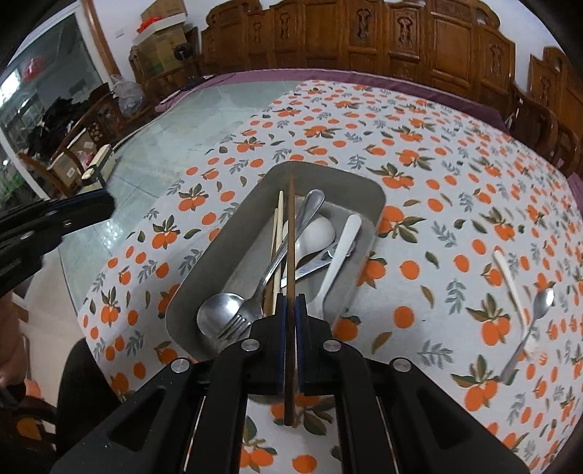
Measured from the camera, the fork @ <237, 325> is 19 cm away.
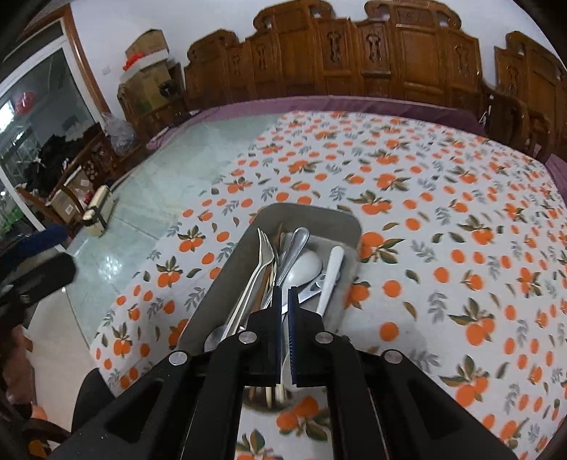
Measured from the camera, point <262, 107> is 113 cm away.
